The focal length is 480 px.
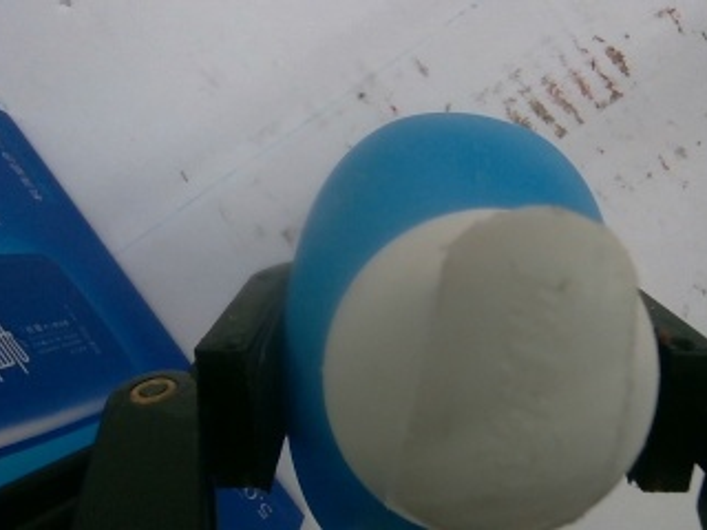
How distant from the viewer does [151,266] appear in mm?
241

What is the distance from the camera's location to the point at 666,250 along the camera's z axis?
224 mm

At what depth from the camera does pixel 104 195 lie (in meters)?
0.242

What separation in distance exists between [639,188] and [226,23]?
0.708 ft

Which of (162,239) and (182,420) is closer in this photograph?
(182,420)

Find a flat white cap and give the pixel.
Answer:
[493, 365]

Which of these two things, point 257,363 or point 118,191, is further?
point 118,191

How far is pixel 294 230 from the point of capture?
236 millimetres

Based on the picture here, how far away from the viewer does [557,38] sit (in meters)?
0.224

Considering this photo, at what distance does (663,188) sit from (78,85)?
0.290m

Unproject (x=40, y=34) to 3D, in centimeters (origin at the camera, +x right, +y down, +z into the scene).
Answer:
(-15.1, -11.2, 24.2)

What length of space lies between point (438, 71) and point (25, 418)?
0.210 m

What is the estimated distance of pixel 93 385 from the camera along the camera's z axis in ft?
0.561

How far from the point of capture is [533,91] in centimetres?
22.6

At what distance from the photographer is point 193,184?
239 mm

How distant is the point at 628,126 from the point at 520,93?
5.5 cm

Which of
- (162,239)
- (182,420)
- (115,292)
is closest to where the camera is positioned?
(182,420)

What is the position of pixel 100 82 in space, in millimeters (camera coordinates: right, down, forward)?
(-122, -88, 240)
